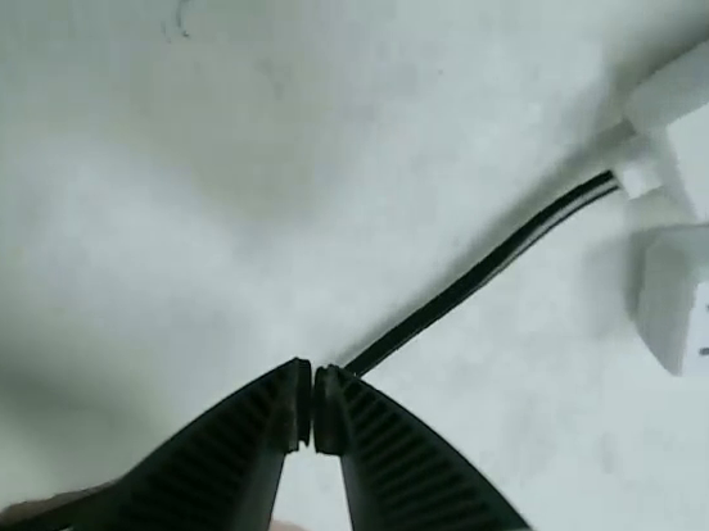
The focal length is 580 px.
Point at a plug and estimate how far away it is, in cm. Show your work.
Position in the image: (692, 289)
Edge pixels: (691, 227), (691, 372)
Size in pixels = 372 − 227 = 145 px
Actual size ≈ 3.4 cm
Distance = focal length × actual size / size in pixels = 580 × 3.4 / 145 = 13.6 cm
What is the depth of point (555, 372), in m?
0.164
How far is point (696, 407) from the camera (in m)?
0.166
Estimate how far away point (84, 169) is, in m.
0.145
